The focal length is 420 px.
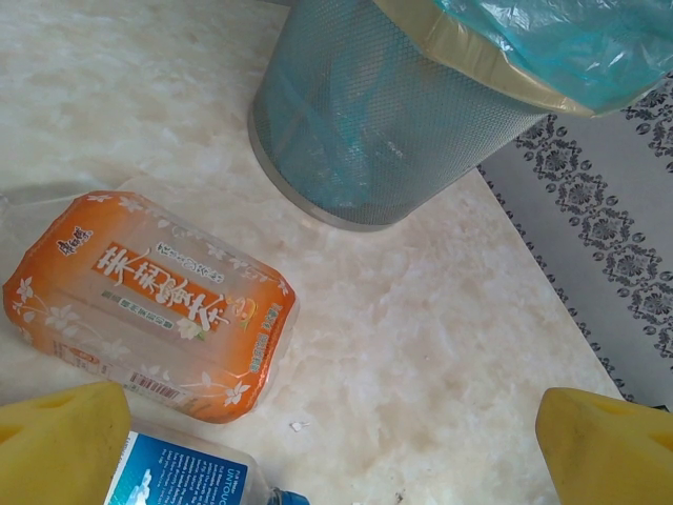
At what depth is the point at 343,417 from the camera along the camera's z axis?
0.33 meters

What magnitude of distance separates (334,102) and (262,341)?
0.659 feet

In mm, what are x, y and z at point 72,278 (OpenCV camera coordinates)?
(-131, 11, 208)

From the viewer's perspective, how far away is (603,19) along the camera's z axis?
0.24m

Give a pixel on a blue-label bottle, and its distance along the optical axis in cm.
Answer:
(184, 473), 21.0 cm

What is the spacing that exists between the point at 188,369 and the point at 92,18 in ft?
1.20

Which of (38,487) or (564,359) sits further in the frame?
(564,359)

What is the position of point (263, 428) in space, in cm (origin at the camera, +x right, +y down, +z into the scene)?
(-4.8, 12.4, 29.6)

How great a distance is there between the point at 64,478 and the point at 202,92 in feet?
1.34

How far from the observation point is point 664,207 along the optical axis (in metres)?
0.53

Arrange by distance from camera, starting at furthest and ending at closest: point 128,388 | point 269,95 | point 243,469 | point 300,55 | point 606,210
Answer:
point 606,210, point 269,95, point 300,55, point 128,388, point 243,469

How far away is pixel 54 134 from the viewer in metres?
0.32

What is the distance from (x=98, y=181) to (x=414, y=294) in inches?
12.16

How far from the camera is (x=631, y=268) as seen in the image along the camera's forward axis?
0.57 metres

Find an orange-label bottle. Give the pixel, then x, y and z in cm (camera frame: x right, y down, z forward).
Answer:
[158,305], at (-9.2, 2.7, 22.2)

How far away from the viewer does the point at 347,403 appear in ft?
1.11

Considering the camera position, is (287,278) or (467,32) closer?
(467,32)

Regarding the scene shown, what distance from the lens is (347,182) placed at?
373 mm

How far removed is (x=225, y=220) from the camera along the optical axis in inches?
14.20
